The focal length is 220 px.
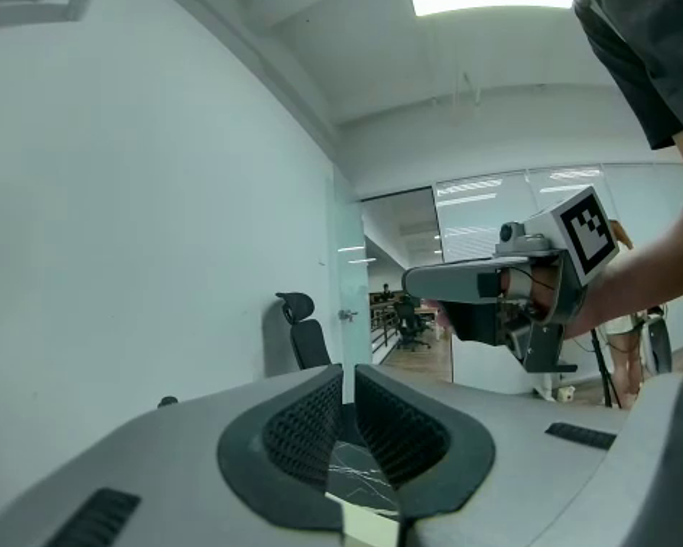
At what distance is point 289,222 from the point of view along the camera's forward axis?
54.78 inches

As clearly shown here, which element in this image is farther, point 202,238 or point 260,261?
point 260,261

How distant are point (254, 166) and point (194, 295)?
2.531ft

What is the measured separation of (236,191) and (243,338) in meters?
0.723

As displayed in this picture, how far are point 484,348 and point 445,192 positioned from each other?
6.127 ft

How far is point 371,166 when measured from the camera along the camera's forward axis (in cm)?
256.3

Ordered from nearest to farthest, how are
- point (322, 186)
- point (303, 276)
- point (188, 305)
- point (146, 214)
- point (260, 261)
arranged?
point (146, 214), point (188, 305), point (260, 261), point (303, 276), point (322, 186)

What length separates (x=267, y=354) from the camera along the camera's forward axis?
3.632 ft

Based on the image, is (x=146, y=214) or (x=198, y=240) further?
(x=198, y=240)

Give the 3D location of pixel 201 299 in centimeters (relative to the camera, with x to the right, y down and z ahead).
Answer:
(-56.9, 10.8, 80.4)

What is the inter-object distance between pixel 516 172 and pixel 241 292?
9.786 feet

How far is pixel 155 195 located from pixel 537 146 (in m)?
3.463

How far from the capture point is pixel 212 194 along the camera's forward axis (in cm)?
86.9

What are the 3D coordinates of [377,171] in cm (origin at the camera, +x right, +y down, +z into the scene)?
(44.8, -128.6, 254.9)

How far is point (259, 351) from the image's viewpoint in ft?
3.458

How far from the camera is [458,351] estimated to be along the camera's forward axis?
223.5cm

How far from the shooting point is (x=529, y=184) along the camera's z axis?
6.356ft

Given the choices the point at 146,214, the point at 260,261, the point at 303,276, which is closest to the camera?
the point at 146,214

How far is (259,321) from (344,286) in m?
1.046

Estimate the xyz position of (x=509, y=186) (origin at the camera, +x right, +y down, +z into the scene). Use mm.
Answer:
(1937, -998, 2040)

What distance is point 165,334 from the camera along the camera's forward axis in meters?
0.648

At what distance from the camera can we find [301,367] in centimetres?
92.4

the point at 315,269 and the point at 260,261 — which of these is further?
the point at 315,269
